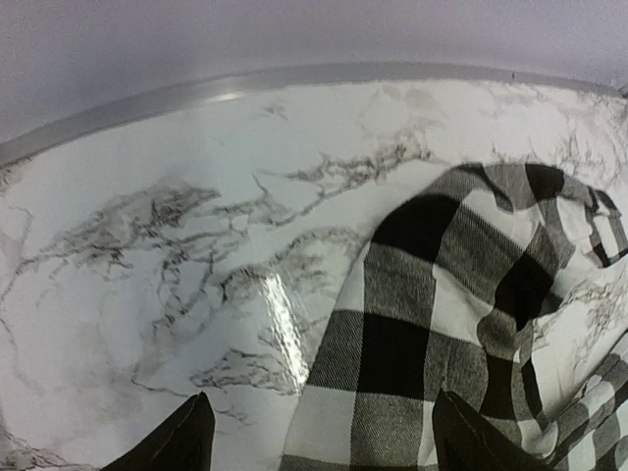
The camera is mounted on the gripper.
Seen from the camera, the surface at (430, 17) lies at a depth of 20.6 centimetres.
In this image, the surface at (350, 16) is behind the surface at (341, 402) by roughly 4.2 centimetres.
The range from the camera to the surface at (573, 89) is 30.4 centimetres.
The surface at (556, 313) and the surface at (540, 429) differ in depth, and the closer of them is the surface at (540, 429).
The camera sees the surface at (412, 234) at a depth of 16.5 centimetres.
